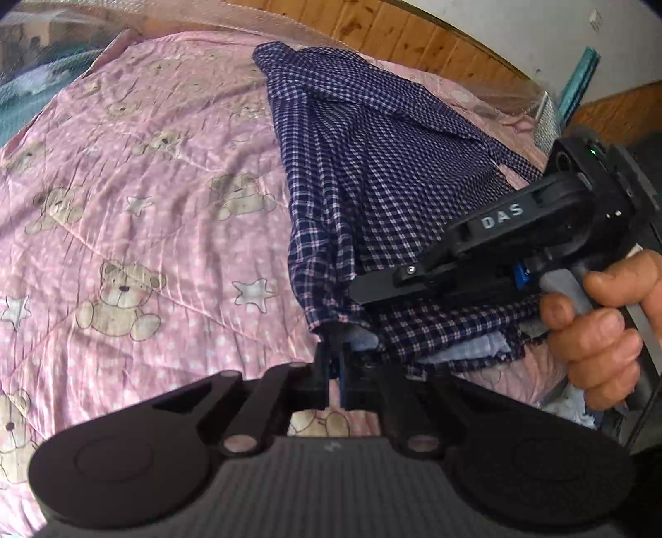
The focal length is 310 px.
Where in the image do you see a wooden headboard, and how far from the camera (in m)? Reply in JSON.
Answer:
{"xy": [414, 37], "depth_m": 0.606}

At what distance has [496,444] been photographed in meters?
0.054

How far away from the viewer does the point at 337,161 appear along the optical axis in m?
0.300

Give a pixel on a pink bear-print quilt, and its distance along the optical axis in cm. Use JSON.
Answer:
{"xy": [145, 207], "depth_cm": 20.2}

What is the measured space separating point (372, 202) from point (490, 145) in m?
0.424

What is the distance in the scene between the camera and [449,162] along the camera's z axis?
16.54 inches

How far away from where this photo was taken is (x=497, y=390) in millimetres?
201

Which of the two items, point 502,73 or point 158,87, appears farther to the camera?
point 502,73

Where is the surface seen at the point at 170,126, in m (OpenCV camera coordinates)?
(-0.175, -0.169, 0.270)

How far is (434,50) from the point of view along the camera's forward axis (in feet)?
2.128

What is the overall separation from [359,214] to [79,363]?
239 mm

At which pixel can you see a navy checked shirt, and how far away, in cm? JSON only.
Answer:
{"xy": [364, 173], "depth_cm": 31.4}

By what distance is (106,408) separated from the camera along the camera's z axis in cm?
12.0

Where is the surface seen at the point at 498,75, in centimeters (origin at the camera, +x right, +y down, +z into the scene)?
(55.1, -68.8, 74.3)

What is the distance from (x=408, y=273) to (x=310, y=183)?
11.6cm

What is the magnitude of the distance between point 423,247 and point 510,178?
0.393 m

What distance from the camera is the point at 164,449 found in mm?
52

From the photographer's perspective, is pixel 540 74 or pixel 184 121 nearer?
pixel 184 121

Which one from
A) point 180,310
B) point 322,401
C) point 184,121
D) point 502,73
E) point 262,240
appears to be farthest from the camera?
point 502,73

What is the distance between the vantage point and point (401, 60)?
2.187 feet
